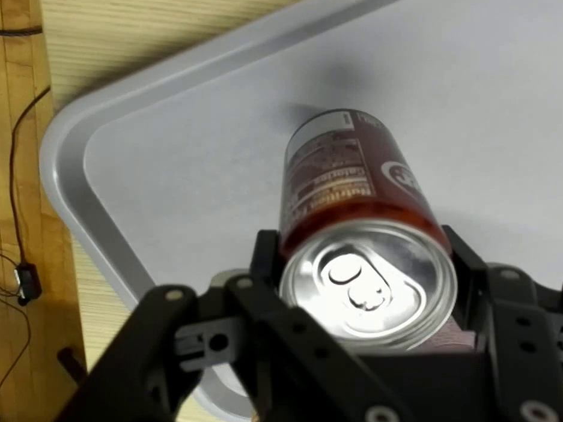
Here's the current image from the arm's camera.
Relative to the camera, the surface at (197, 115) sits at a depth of 25.3cm.
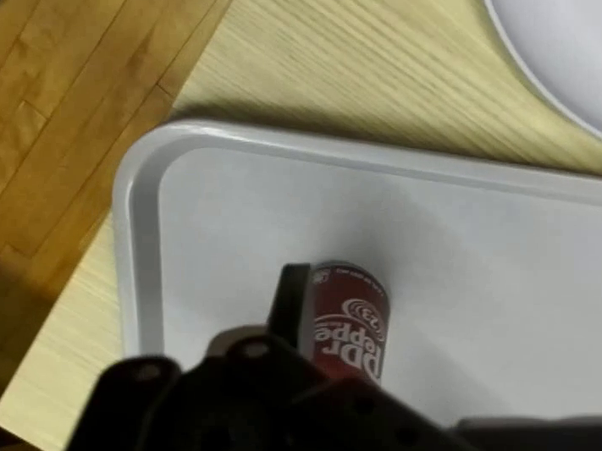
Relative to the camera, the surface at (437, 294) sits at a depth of 35.2cm.
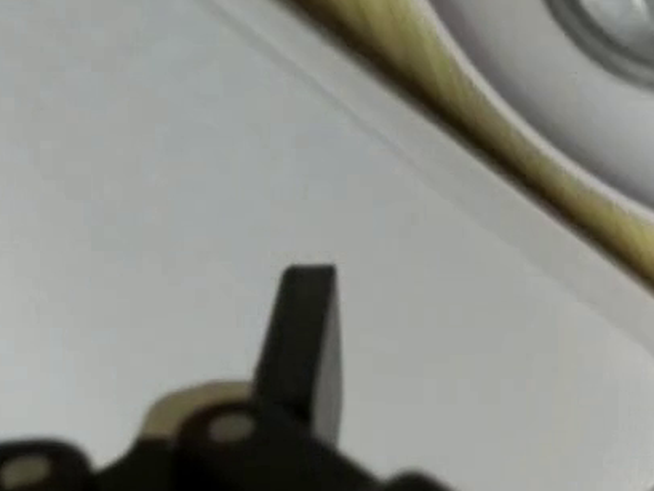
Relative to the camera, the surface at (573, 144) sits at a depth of 27.9cm.
